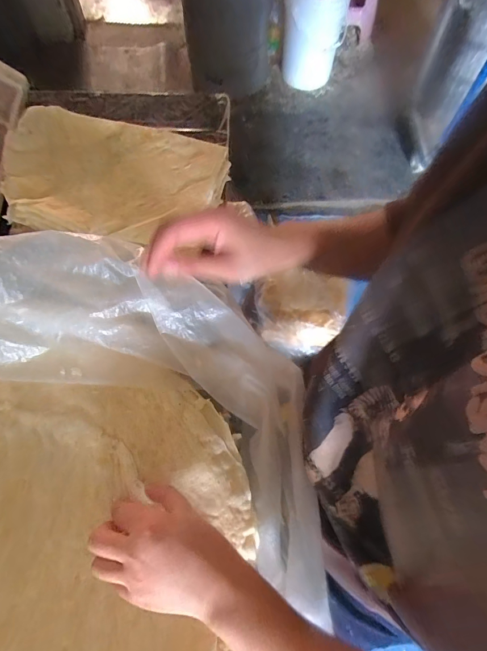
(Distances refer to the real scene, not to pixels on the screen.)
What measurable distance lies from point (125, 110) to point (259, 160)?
1111 millimetres

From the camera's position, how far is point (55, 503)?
1.103ft

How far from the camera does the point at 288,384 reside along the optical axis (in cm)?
39.4

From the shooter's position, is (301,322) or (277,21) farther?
(277,21)

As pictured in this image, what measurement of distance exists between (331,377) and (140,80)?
8.019 ft

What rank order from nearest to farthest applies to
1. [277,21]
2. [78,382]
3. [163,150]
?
[78,382]
[163,150]
[277,21]

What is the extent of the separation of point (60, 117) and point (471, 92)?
1.425 metres

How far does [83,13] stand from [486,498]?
283.3 centimetres

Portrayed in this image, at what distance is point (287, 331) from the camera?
3.036 ft

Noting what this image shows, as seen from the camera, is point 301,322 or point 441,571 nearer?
point 441,571

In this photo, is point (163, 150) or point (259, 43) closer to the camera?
point (163, 150)

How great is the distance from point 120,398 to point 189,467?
110 mm

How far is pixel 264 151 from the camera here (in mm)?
1713

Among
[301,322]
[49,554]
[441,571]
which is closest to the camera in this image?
[441,571]

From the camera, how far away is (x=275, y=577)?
13.19 inches

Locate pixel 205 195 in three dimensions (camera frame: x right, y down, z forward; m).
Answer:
(-0.052, -0.172, 0.493)

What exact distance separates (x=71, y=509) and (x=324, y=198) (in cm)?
161.3

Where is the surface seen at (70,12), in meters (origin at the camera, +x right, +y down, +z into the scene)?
(-0.885, -1.574, 1.951)

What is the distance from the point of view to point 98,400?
0.384 meters

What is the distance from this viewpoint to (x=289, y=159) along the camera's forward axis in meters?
1.724

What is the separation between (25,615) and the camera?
0.967 ft

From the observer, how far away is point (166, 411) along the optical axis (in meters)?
0.382

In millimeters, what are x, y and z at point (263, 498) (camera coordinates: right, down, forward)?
(22, 190, 356)
